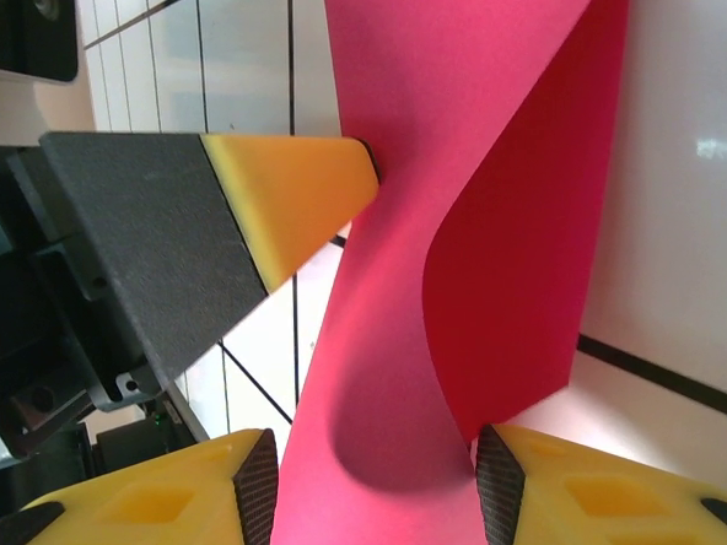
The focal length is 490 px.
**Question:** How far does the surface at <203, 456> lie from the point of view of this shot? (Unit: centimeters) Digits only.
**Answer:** 7.8

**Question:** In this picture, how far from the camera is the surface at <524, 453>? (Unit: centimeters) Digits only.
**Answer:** 7.5

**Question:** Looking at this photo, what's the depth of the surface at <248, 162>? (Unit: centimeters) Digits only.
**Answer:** 9.8

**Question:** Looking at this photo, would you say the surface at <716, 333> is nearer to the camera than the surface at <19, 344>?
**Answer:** yep

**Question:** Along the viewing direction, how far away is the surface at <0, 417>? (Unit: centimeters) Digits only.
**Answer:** 10.0

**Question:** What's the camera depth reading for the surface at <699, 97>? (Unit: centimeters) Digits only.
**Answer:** 7.5

